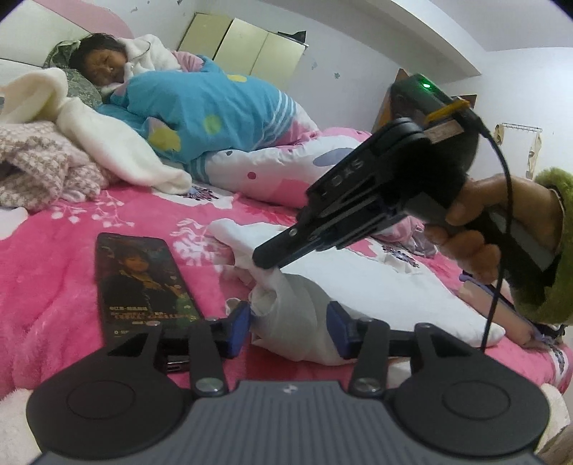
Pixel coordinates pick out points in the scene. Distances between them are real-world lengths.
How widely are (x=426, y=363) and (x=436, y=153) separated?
14.0 cm

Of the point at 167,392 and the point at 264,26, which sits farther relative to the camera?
the point at 264,26

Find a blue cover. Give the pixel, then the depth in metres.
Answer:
(214, 111), 0.581 metres

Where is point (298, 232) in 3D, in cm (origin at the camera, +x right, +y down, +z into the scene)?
(0.7, -0.9, 18.4)

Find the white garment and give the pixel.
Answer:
[376, 286]

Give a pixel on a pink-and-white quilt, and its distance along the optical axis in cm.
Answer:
(271, 175), 64.0 cm

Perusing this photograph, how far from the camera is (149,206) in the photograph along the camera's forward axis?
37.8 centimetres

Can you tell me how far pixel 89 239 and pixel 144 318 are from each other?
4.87 inches

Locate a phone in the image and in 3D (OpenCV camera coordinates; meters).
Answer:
(143, 286), at (-0.116, 0.033, 0.190)

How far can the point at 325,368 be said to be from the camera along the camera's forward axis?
193 mm

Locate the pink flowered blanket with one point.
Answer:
(53, 268)

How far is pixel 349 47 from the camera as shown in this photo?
2366 mm

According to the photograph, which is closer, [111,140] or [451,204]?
[451,204]

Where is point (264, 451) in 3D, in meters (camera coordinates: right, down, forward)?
(-0.005, 0.041, 0.041)

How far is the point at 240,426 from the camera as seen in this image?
0.05 m

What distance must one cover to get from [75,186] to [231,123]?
444 mm

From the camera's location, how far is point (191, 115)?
1.783 feet

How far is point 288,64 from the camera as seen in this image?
6.790ft

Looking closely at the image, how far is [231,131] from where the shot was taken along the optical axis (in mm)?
634

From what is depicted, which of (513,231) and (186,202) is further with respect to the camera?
(186,202)

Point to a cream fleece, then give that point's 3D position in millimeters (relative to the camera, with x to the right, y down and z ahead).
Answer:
(118, 142), at (-314, -191, 397)

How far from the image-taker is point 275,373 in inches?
6.81

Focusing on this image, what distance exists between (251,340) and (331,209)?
114 mm
